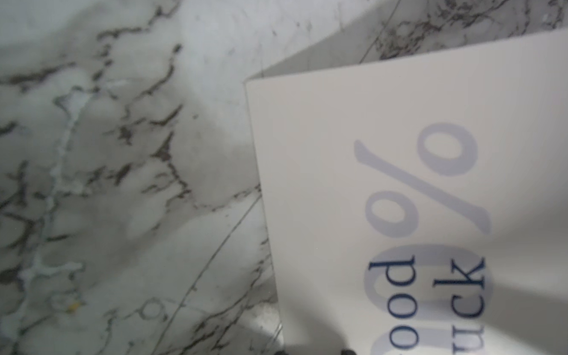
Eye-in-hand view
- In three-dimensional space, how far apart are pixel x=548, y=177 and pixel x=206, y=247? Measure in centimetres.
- 9.1cm
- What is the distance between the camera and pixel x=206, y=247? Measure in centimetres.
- 7.5cm
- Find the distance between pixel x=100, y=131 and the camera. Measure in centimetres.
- 6.5cm
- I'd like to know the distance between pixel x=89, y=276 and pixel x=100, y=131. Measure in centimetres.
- 3.0cm
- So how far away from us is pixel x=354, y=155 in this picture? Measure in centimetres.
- 7.7cm
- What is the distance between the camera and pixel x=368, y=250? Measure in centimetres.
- 7.8cm
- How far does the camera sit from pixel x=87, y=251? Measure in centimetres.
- 6.6cm
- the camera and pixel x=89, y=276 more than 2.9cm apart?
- yes
